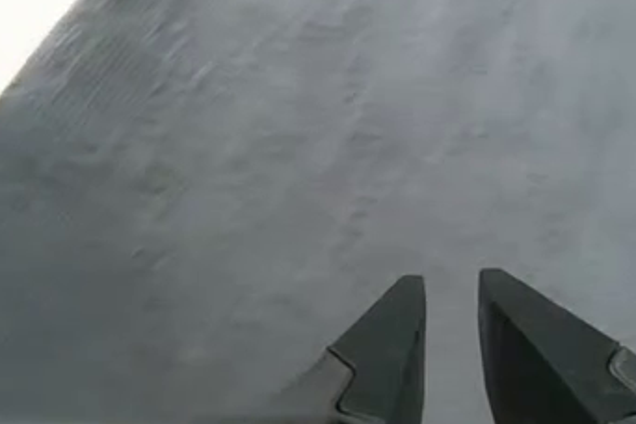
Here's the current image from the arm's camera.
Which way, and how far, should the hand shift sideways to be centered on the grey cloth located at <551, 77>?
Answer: right by 0.046 m
